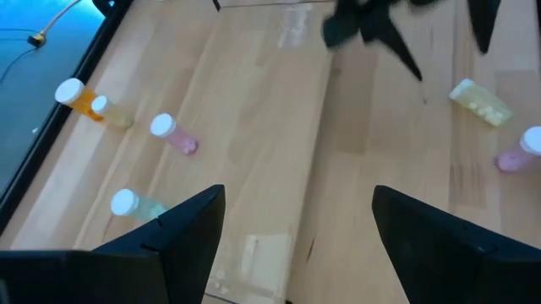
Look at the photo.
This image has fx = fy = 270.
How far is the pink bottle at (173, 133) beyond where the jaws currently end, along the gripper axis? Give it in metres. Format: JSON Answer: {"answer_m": 0.196}
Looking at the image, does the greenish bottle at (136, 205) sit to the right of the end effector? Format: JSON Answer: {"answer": false}
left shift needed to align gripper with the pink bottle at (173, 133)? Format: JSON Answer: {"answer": true}
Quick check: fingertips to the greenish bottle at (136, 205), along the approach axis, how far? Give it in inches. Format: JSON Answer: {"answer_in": 5.6}
